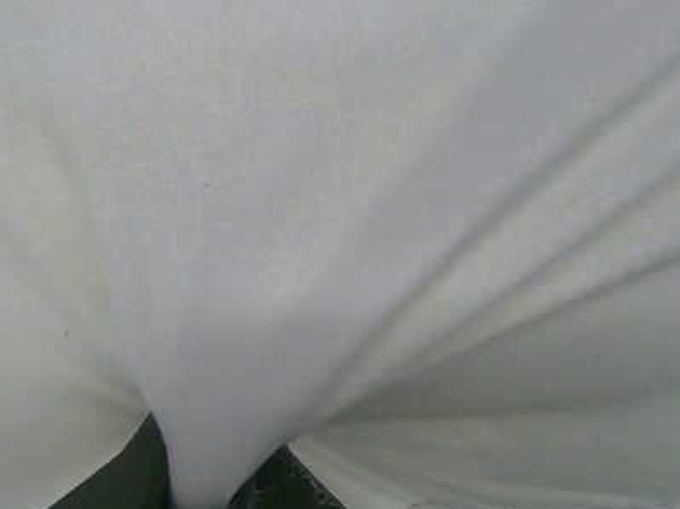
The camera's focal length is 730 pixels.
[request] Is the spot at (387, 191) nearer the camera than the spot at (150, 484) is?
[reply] no
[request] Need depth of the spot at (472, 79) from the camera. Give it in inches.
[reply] approx. 8.2 inches
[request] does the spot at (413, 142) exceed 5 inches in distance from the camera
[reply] yes
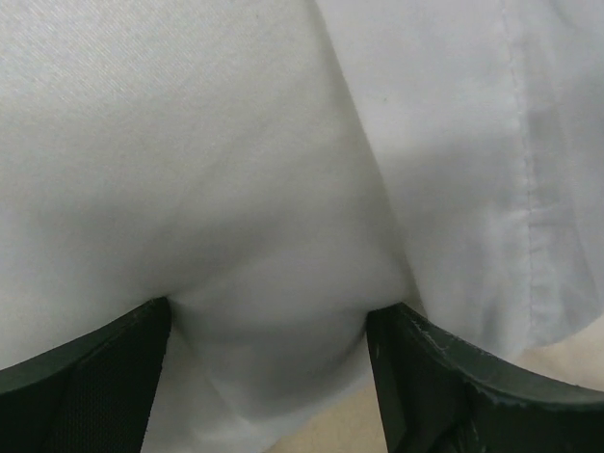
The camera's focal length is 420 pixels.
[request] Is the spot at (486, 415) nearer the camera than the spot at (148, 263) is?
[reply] yes
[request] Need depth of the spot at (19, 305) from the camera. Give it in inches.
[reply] approx. 4.8 inches
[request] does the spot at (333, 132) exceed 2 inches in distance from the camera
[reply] yes
